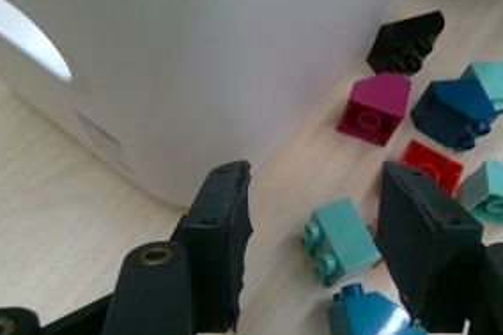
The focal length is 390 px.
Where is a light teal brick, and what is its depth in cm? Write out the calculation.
Location: (340, 238)
Endpoints: (320, 208), (352, 272)
Apparent span = sqrt((352 - 320)**2 + (272 - 208)**2) = 72 px
Physical span ~ 3.1 cm
Distance = focal length * physical span / apparent span = 390 * 3.1 / 72 = 16.8 cm
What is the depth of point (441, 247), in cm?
7.4
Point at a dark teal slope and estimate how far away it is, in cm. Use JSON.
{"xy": [378, 330], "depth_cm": 15.1}
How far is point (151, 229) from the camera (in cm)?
19.6
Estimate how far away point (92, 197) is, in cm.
20.0
